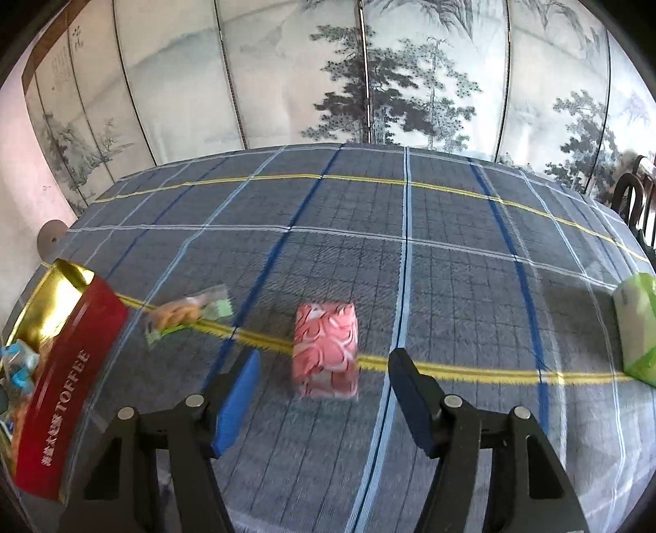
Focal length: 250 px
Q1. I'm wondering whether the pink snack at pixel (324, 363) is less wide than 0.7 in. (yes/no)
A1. No.

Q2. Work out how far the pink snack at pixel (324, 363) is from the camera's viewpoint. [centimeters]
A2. 11.5

